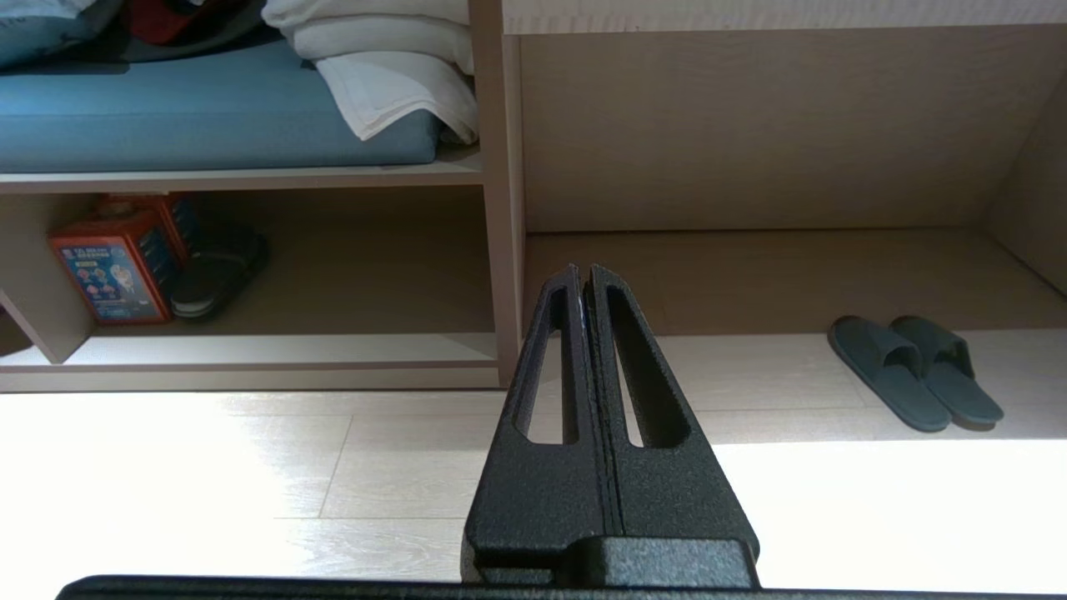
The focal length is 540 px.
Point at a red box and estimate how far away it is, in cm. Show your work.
Position in the image: (112, 248)
Edge pixels: (101, 218), (136, 323)
Apparent size = sqrt((136 - 101)^2 + (323 - 218)^2) = 111 px
Real size: about 20.1 cm
Depth = focal length * real size / apparent size = 540 * 20.1 / 111 = 97.8 cm
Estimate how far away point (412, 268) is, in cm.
114.4
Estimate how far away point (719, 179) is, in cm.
129.5
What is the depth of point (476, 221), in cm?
127.0
